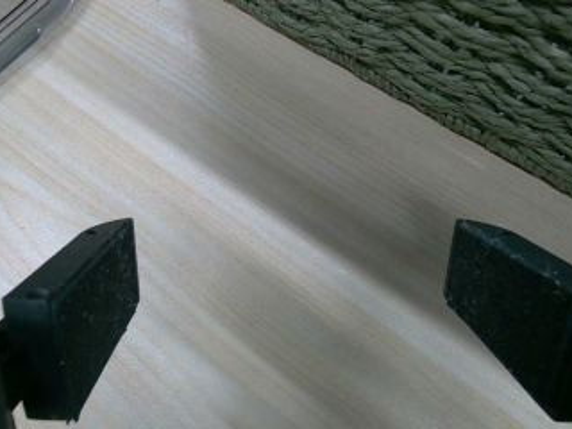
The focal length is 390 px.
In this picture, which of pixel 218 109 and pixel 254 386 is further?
pixel 218 109

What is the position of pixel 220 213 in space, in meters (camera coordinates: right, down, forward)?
(-0.023, 0.000, 0.137)

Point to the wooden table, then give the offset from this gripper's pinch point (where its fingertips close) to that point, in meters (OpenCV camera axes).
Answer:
(238,179), offset (-0.018, -0.021, 0.027)

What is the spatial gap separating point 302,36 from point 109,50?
7.8 centimetres

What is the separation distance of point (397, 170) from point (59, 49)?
0.14 m

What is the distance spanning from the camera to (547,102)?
10.7cm

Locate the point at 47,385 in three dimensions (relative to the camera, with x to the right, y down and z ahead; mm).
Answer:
(-40, 28, 61)

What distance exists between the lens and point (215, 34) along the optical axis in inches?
6.03

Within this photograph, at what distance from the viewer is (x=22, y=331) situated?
0.06 metres

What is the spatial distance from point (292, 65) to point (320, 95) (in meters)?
0.02

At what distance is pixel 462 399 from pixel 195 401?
84 mm

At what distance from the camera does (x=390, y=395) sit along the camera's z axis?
0.408 feet

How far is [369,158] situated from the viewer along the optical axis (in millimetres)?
141

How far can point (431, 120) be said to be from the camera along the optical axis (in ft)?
0.47

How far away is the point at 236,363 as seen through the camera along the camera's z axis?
0.414ft

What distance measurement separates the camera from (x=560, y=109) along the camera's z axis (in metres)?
0.11

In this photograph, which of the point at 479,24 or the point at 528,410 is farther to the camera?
the point at 528,410
